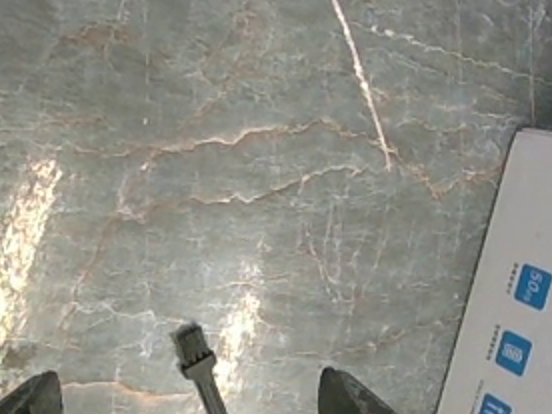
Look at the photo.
<question>camera to the spot at pixel (503, 43) distance pls
Reply in plain English.</question>
<answer>I'd estimate 32.6 cm.</answer>
<question>camera to the spot at pixel (507, 243) distance pls
Reply in plain English.</question>
<answer>I'd estimate 33.9 cm.</answer>
<question>camera to the spot at pixel (537, 171) distance pls
Reply in plain English.</question>
<answer>I'd estimate 33.0 cm.</answer>
<question>camera to the spot at pixel (427, 95) distance pls
Reply in plain English.</question>
<answer>I'd estimate 31.2 cm.</answer>
<question>camera to the spot at pixel (251, 391) distance pls
Reply in plain English.</question>
<answer>I'd estimate 30.2 cm.</answer>
<question>camera to the spot at pixel (287, 71) distance pls
Reply in plain English.</question>
<answer>I'd estimate 27.5 cm.</answer>
